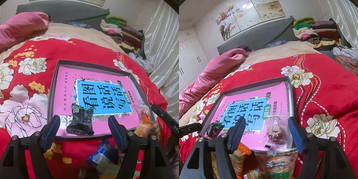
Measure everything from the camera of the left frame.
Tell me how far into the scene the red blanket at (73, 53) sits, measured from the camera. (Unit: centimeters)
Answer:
Roughly 36.0cm.
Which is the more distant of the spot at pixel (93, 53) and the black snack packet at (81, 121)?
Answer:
My answer is the spot at pixel (93, 53).
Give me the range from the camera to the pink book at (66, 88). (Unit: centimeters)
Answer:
21.9cm from the camera.
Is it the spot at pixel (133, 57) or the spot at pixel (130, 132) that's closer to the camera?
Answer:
Closer: the spot at pixel (130, 132)
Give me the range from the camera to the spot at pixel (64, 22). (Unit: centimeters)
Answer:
I'd say 130.8cm.
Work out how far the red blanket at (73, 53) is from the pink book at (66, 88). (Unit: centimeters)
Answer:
Roughly 21.3cm in a straight line.
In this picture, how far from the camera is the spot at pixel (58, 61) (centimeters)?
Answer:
Maybe 24.5cm.
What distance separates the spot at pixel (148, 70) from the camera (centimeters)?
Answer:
117.7cm or so.
